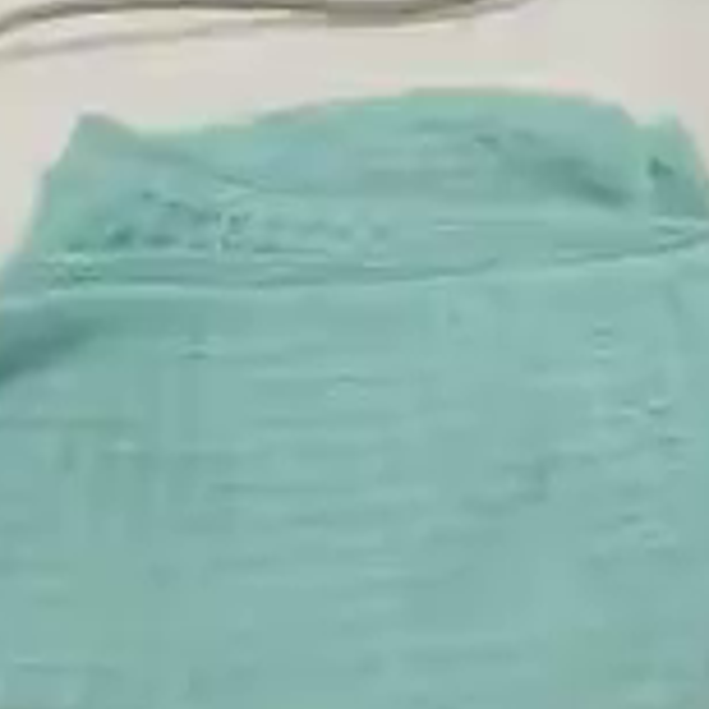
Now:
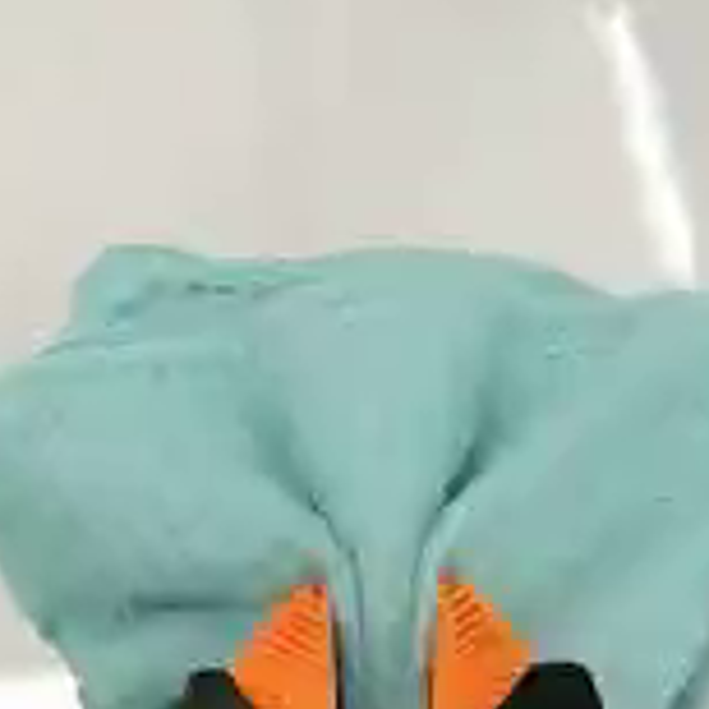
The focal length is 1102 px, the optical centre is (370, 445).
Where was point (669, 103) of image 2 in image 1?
out of view
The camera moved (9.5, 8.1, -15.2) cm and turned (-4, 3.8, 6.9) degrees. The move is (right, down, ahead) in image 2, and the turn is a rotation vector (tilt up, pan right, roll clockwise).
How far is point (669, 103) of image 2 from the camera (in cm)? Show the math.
In image 1: out of view, so can't triangulate
Estimated depth ≈ 39.3 cm
